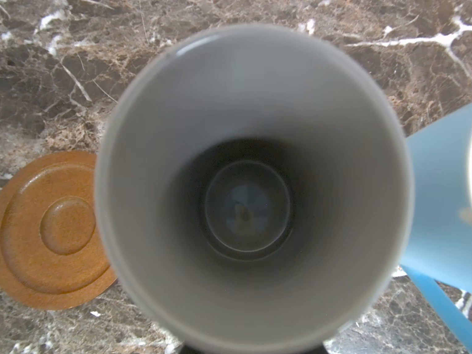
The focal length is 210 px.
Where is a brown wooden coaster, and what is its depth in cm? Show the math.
Location: (49, 266)
Opposite edges: (33, 160), (58, 309)
Size in the image = sqrt((58 - 33)**2 + (309 - 160)**2) = 151 px
True size ~ 10.6 cm
Distance = focal length * true size / size in the image = 210 * 10.6 / 151 = 14.7 cm
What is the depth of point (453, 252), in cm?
7.7
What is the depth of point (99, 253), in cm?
15.4
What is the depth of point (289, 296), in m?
0.069
